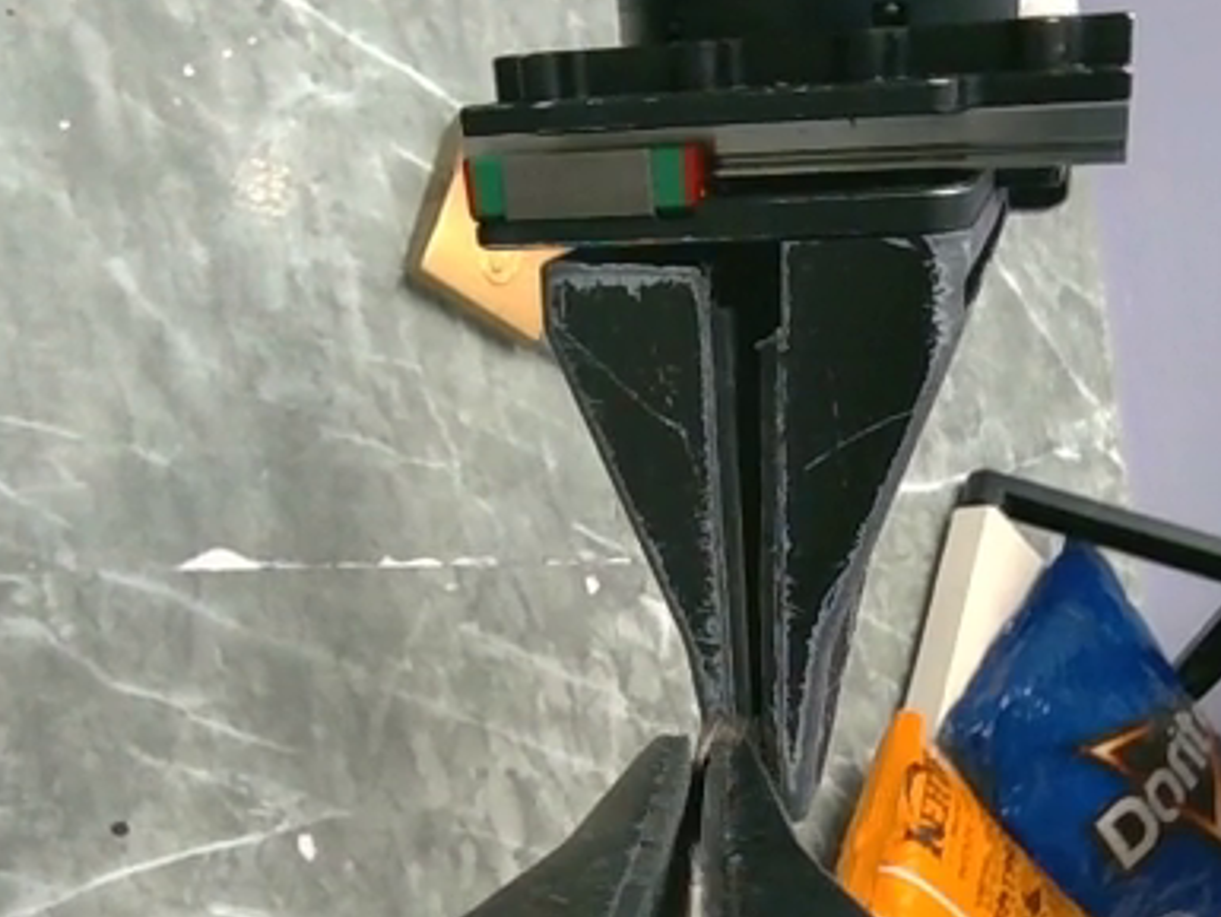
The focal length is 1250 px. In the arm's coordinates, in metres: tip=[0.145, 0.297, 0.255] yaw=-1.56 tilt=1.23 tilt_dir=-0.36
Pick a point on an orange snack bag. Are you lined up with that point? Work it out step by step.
Orange snack bag: pixel (930, 864)
Where the gripper would land if lowered vertically: (45, 811)
Gap right in the image ≈ 0.310 m
Gap up in the image ≈ -0.012 m
Image right, in the arm's axes = (cos(yaw), sin(yaw)) = (cos(-1.56), sin(-1.56)) = (0.011, -1.000)
Image up, in the arm's axes = (-sin(yaw), cos(yaw)) = (1.000, 0.011)
Move = gap right × image right + gap up × image up = 0.310 × (0.011, -1.000) + (-0.012) × (1.000, 0.011) = (-0.009, -0.310) m
New position = tip + move = (0.145, 0.297) + (-0.009, -0.310) = (0.136, -0.013) m
Length of the move = √((-0.009)² + (-0.310)²) = 0.310 m
Lined up (within 0.02 m)? 0.310 ≥ 0.02, so no
